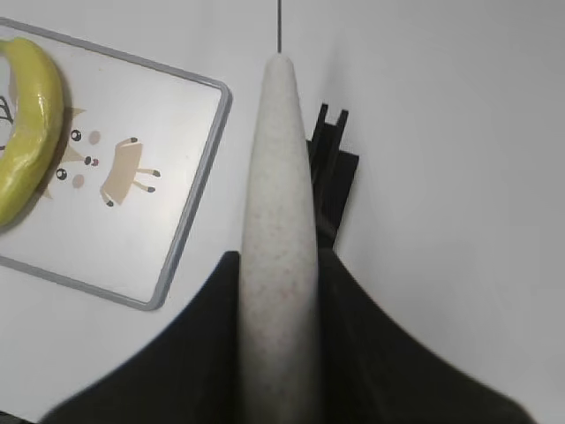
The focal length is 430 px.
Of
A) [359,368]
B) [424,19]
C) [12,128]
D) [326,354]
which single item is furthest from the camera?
[424,19]

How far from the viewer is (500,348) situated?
15.64 inches

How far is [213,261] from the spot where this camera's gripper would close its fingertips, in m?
0.290

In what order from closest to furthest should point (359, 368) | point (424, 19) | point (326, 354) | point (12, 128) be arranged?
1. point (359, 368)
2. point (326, 354)
3. point (12, 128)
4. point (424, 19)

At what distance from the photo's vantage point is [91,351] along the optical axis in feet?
1.286

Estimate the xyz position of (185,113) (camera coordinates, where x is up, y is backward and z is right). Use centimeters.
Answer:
(7.7, -40.7, -9.2)

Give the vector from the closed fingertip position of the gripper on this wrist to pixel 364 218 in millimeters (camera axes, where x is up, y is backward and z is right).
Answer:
(4, -286, 76)

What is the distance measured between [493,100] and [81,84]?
15.31 inches

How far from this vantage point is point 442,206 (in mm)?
408

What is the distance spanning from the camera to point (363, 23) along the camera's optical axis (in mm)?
422

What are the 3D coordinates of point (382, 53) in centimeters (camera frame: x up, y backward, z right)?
(13.7, -41.9, 9.5)

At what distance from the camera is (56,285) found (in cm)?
39.7

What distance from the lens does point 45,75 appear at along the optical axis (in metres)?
0.381

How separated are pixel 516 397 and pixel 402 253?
16.4cm

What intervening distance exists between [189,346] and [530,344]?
0.417m

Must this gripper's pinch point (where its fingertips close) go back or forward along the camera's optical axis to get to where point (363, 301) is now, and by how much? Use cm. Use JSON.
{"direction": "back", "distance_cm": 3.1}

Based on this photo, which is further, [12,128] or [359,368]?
[12,128]

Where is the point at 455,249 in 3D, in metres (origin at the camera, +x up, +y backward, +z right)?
(-0.050, -0.405, 0.159)

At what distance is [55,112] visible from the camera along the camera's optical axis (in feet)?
1.256

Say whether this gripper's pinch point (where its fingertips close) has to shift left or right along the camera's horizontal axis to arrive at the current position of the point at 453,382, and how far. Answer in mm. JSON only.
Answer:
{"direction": "right", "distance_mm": 26}

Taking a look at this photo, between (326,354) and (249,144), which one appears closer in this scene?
(326,354)

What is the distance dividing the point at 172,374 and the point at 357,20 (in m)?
0.415

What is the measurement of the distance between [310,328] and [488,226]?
363 millimetres

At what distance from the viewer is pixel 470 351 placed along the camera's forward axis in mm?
397

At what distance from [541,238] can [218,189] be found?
1.000ft

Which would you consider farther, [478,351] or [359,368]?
[478,351]

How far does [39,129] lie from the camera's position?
0.376 m
